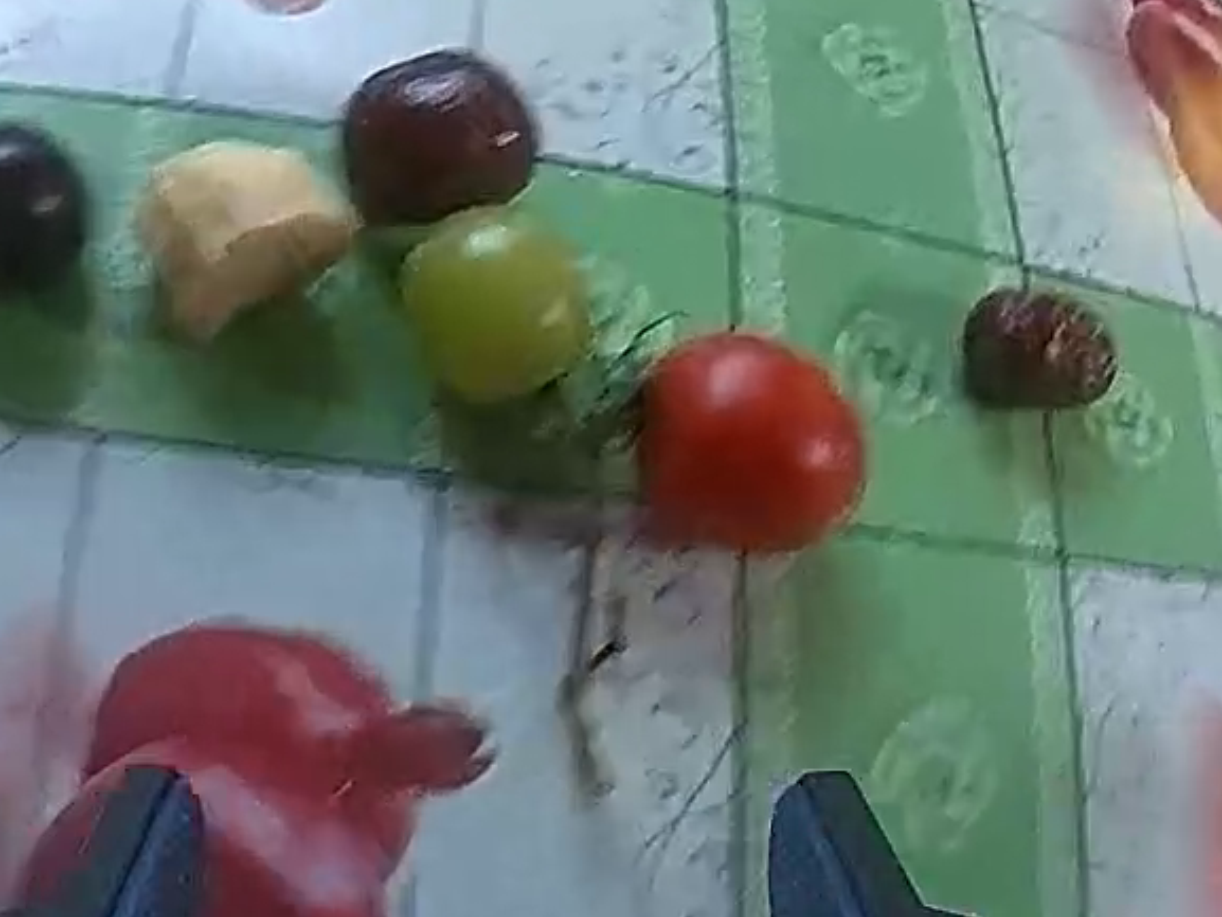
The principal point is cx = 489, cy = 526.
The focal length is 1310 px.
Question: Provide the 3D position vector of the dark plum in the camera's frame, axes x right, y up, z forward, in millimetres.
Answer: -6, 51, 184

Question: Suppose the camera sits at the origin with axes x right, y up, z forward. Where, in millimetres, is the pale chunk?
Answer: -33, 35, 171

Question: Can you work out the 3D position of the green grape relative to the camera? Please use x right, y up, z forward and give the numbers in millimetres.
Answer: 2, 26, 177

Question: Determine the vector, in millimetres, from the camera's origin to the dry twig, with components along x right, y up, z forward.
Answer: 17, -21, 185

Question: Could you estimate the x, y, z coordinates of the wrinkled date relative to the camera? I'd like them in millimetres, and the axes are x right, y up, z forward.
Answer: 93, 25, 205

